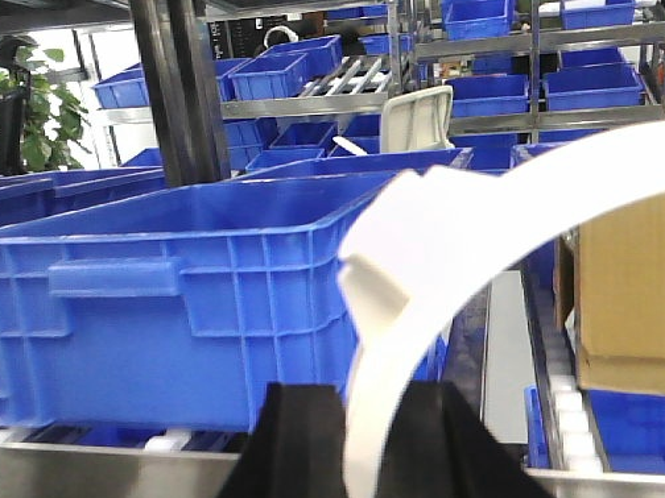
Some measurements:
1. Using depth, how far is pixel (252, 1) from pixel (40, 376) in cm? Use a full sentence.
Measured in 3D, the distance from pixel (252, 1) to pixel (40, 376) is 79.3 centimetres.
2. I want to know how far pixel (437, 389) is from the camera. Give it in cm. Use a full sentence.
The image puts pixel (437, 389) at a depth of 11.2 centimetres.
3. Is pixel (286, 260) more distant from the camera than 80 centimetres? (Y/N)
N
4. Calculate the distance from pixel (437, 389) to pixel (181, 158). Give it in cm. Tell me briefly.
Straight-line distance, pixel (437, 389) to pixel (181, 158): 101.3 centimetres.
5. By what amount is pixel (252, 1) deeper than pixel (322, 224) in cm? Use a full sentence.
Taking pixel (322, 224) as the reference, pixel (252, 1) is farther away by 67.9 centimetres.
